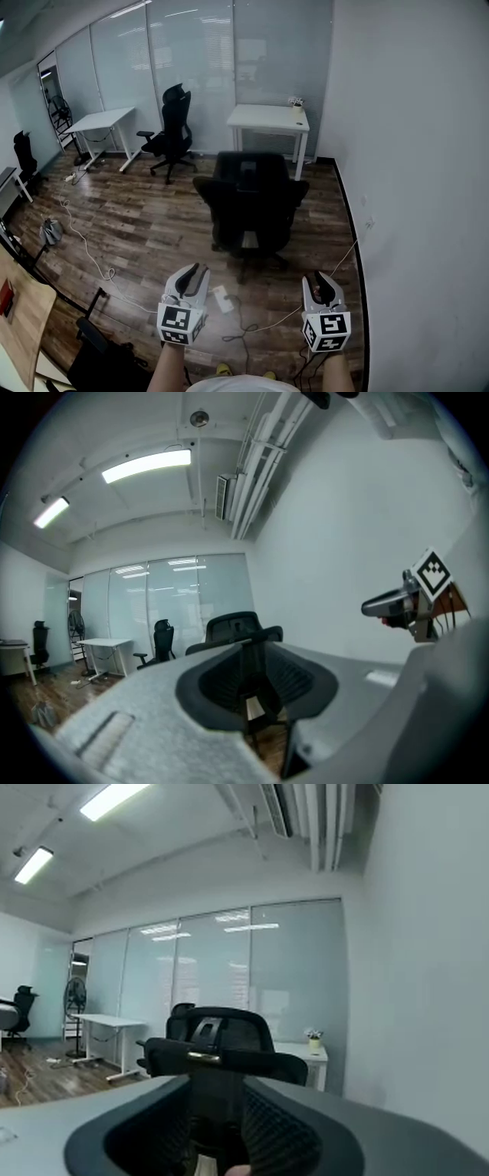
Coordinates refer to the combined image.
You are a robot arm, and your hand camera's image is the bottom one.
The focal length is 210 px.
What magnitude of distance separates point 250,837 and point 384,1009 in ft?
8.742

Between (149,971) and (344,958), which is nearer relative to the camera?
(344,958)

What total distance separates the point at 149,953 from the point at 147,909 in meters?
0.771

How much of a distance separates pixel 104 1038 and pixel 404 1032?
3811 millimetres

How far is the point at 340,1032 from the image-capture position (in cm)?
202.6

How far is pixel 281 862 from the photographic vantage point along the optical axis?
2412mm

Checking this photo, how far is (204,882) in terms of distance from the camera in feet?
8.996

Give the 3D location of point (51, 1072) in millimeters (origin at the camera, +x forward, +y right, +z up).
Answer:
(1979, -2581, -1289)

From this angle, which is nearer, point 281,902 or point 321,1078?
point 321,1078

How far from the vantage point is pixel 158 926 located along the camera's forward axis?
294.3 cm

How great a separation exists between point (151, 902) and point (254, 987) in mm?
2197

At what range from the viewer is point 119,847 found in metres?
2.485

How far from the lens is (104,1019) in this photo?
2.601m

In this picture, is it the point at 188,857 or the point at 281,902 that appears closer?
the point at 281,902

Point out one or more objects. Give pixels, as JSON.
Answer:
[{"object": "chair", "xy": [226, 1036]}]

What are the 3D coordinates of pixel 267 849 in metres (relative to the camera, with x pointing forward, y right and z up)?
(2.490, 0.341, 1.718)

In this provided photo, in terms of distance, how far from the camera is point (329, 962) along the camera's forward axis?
214.0 cm

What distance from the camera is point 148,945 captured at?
295.9 centimetres
